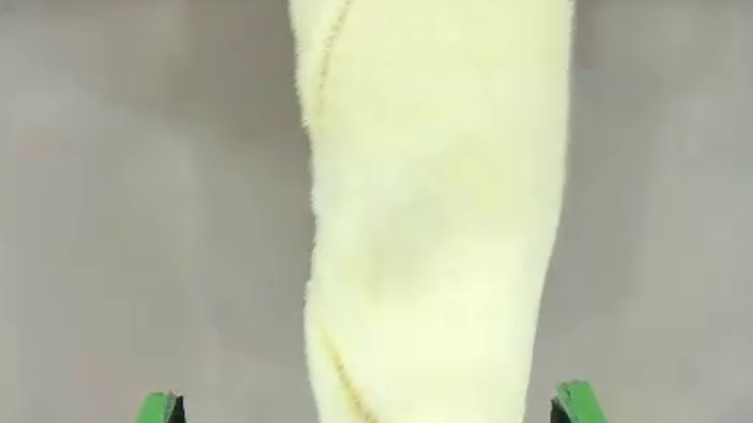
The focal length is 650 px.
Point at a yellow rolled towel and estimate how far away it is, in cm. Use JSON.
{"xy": [429, 126], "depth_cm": 16.2}
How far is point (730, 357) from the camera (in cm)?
29.2
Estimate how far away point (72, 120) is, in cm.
22.1
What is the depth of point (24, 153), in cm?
22.3
